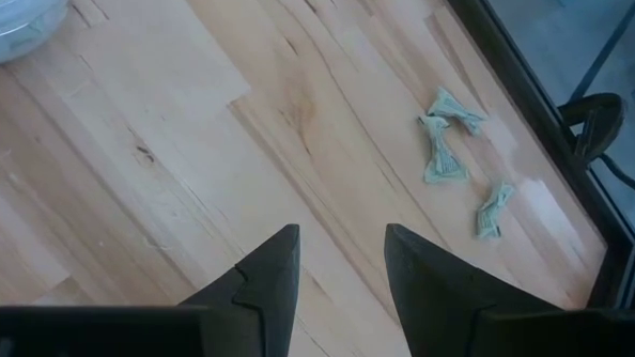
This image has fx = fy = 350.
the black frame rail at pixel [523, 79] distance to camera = 327 mm.
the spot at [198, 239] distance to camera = 178 mm.
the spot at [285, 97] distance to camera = 221 mm.
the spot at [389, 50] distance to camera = 274 mm.
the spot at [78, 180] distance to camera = 159 mm.
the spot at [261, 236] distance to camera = 194 mm.
